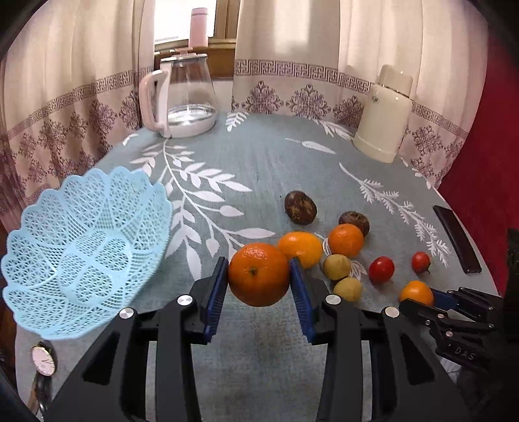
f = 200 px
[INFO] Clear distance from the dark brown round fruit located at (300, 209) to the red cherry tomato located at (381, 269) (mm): 86 mm
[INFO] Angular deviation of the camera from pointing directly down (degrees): 46°
